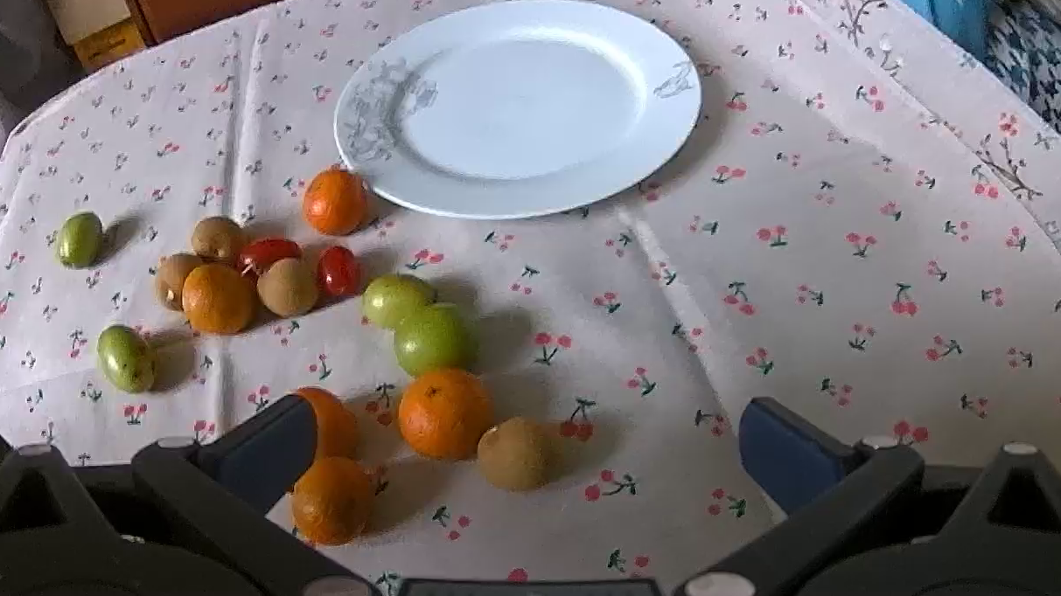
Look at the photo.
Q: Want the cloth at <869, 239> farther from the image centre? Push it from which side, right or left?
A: Left
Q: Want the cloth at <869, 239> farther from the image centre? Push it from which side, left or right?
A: Left
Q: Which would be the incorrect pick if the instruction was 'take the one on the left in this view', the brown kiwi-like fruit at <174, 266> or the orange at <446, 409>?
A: The orange
